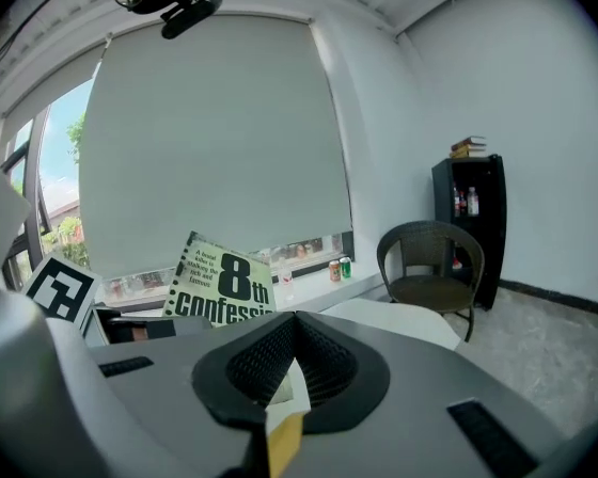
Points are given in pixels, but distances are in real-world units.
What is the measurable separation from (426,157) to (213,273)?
5.244ft

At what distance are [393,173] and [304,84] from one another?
820 millimetres

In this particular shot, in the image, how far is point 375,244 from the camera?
92.4 cm

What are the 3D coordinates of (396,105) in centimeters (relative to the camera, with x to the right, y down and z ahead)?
(73.4, -98.8, 87.6)

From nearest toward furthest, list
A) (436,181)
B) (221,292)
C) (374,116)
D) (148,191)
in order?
(221,292) → (148,191) → (374,116) → (436,181)

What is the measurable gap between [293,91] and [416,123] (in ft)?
3.366

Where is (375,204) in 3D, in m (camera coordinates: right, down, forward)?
(0.441, -0.198, 0.870)

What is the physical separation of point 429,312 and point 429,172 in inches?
47.00

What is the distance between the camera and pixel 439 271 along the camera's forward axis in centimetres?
78.7

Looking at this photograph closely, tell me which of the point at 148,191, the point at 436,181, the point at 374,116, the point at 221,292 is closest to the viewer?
the point at 221,292

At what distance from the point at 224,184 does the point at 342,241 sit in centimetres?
87.2

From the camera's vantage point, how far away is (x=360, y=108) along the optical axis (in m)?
0.763

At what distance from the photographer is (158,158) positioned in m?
0.602

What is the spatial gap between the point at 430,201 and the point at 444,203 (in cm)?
21.8

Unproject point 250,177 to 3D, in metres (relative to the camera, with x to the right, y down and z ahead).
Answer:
(-0.247, -0.312, 0.769)

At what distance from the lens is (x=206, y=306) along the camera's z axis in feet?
0.578

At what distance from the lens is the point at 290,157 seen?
2.705 ft

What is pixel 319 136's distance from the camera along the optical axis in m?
0.869

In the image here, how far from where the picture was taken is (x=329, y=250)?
4.053ft

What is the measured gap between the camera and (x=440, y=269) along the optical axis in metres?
0.783

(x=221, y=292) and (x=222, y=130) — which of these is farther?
(x=222, y=130)

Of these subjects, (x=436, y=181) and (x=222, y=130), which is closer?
(x=222, y=130)
